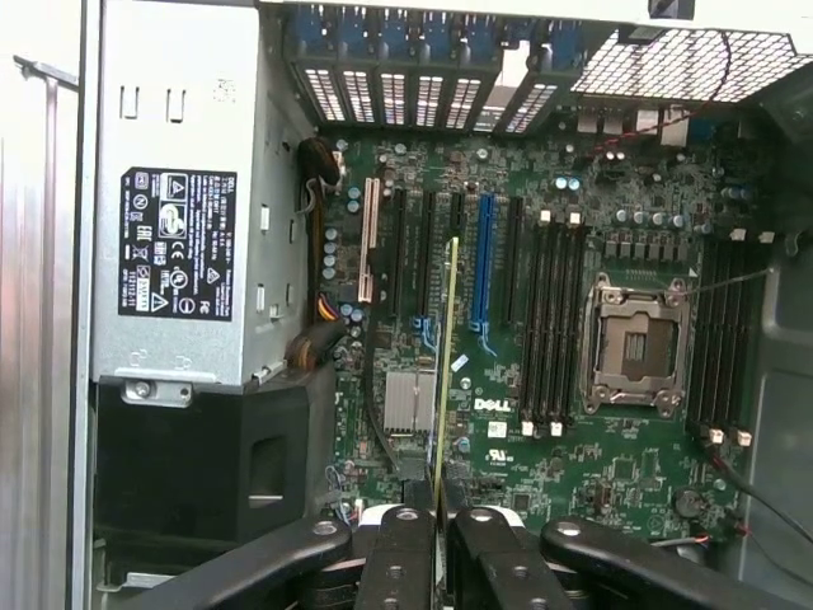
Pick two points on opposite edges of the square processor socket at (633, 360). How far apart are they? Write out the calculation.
True span: about 8.2 cm
Opposite edges: (631, 403), (638, 290)
Span in pixels = sqrt((638 - 631)^2 + (403 - 290)^2) = 113 px
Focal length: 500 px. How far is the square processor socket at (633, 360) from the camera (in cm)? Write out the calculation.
Distance from the camera = focal length * true span / span in pixels = 500 * 8.2 / 113 = 36.3 cm
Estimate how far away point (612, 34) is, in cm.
23.1
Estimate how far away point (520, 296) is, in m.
0.363
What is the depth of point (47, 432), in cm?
38.9
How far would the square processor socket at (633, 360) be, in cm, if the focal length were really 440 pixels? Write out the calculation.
Distance from the camera = focal length * true span / span in pixels = 440 * 8.2 / 113 = 31.9 cm
